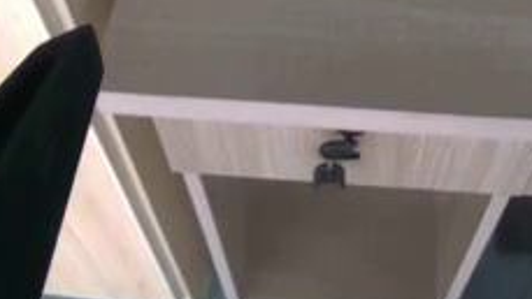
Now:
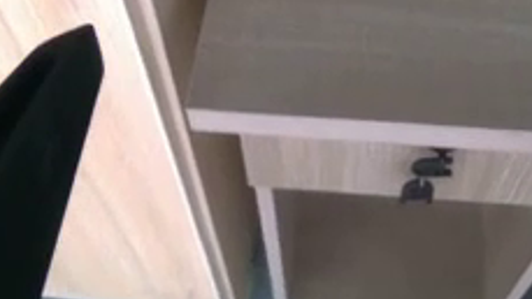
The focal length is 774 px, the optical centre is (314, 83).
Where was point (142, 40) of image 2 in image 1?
[52, 23]
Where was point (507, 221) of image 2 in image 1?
[451, 211]
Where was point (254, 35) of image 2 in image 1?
[163, 20]
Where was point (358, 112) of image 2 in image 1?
[260, 93]
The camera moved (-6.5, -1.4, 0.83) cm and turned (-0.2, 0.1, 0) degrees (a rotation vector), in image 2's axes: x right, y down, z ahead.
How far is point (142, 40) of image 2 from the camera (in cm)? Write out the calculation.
Same point in image 1: (52, 23)
Lens distortion: small
Corrected for the turn = (52, 23) rotated by (0.2, -0.1, 0) degrees = (50, 20)
Parallax in x = 50 − 142 = -92 px
Pixels from centre = 50 − 314 = -264 px
Depth = (focal length × move right − pixels from centre × move ahead) / parallax = (774 × (-6.5) − (-264) × 0.83) / (-92) = (-5031 − (-219.12)) / (-92) = -4811.88 / (-92) = 52.3 cm
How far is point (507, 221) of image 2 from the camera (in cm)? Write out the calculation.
Same point in image 1: (451, 211)
Lens distortion: small
Corrected for the turn = (451, 211) rotated by (0.2, -0.1, 0) degrees = (450, 208)
Parallax in x = 450 − 507 = -57 px
Pixels from centre = 450 − 314 = 136 px
Depth = (focal length × move right − pixels from centre × move ahead) / parallax = (774 × (-6.5) − 136 × 0.83) / (-57) = (-5031 − 112.88) / (-57) = -5143.88 / (-57) = 90.2 cm
